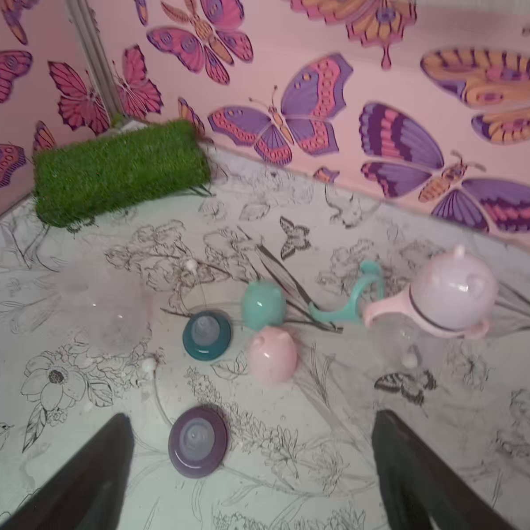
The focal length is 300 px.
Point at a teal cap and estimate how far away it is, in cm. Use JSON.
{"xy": [264, 305], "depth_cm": 41.5}
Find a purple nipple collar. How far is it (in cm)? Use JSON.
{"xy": [198, 442], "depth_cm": 33.3}
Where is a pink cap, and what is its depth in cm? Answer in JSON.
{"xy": [449, 294], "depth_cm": 27.6}
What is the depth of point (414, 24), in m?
0.423
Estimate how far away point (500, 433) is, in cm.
35.7
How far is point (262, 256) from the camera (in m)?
0.515
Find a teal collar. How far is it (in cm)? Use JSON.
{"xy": [206, 334], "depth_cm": 40.5}
